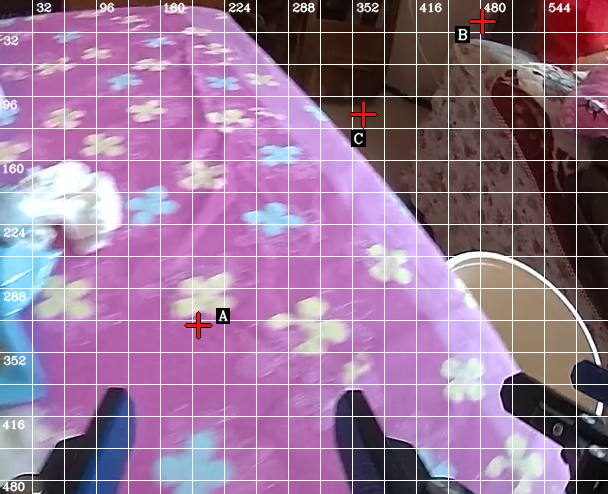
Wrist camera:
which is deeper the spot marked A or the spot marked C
the spot marked C
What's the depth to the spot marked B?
1.511 m
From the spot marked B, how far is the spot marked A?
1.723 m
